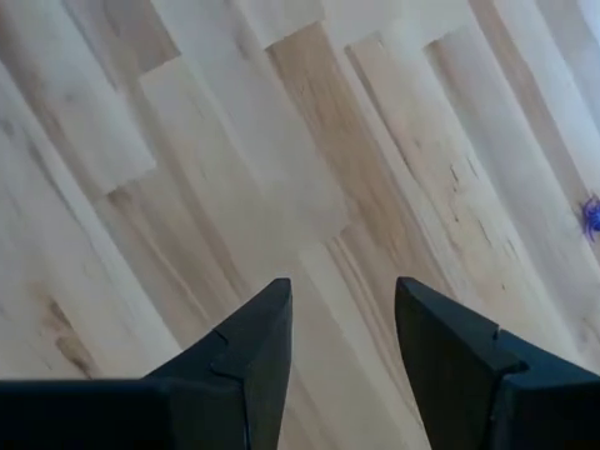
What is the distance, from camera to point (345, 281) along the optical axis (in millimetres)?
254

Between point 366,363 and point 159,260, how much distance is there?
143 mm

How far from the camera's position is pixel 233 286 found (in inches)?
9.64

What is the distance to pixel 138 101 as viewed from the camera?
23.5 centimetres

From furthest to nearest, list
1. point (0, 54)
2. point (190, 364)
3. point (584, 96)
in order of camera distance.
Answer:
point (584, 96)
point (0, 54)
point (190, 364)

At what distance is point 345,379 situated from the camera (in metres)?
0.255

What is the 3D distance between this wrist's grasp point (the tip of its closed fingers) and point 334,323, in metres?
0.151

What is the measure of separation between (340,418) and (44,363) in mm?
178

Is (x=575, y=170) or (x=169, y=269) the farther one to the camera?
(x=575, y=170)

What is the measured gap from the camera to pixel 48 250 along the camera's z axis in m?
0.231

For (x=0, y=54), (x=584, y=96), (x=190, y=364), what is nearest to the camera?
(x=190, y=364)

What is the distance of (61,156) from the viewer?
23.1 centimetres

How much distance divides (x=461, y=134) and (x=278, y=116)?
12.0 centimetres

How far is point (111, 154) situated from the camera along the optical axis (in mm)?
234

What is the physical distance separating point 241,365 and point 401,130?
223 mm

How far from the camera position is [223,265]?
244mm

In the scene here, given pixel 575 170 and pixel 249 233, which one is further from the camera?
pixel 575 170

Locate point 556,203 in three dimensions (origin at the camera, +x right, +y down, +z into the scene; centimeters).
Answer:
(17.6, -1.5, 27.2)

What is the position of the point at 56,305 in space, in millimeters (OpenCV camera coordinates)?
(-138, 46, 232)

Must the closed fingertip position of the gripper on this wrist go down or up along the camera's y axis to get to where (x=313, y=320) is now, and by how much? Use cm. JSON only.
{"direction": "down", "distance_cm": 4.1}

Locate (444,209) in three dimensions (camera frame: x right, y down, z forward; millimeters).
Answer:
(94, -10, 261)

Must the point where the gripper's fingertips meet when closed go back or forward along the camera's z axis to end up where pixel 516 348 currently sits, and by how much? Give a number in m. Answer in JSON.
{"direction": "back", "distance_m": 0.042}

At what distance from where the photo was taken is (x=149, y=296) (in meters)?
0.239

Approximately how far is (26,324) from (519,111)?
0.330 meters

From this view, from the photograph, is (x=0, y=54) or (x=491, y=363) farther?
(x=0, y=54)

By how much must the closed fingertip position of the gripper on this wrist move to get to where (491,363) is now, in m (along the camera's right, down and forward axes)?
(0.016, 0.003, -0.047)
